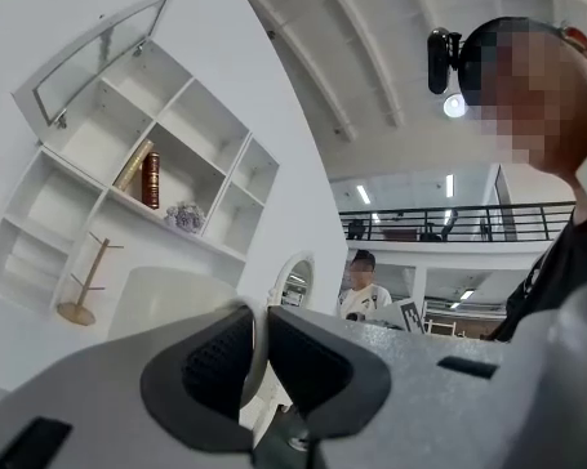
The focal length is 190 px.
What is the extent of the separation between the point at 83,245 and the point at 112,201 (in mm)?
216

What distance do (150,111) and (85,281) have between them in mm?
832

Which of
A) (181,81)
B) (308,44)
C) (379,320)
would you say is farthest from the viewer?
(308,44)

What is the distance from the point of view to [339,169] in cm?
522.2

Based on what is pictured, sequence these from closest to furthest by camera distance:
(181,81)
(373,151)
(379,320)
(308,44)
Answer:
(379,320) < (181,81) < (308,44) < (373,151)

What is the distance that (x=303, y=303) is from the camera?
1.821 m

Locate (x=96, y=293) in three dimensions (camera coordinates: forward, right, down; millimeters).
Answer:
(516, -751, 258)

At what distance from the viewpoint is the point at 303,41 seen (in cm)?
305.9

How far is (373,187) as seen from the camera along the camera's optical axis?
17.778 ft

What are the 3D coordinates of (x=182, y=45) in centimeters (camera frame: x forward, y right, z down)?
(72.8, -61.5, -114.1)

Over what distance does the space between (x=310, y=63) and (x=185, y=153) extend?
4434mm

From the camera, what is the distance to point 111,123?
542 millimetres

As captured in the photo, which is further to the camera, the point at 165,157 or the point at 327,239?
the point at 327,239

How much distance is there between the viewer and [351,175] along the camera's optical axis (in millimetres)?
5050

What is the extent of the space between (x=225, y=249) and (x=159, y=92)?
88.5cm

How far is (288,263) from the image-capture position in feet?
5.170

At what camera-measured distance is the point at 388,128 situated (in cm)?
471.9

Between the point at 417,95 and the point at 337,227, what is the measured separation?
4205 millimetres

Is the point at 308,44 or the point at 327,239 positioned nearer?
the point at 327,239

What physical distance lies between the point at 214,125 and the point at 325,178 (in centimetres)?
146.4

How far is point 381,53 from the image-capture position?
3.065 meters

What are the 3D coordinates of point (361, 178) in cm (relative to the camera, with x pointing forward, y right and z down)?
(503.0, 184.0, -145.0)
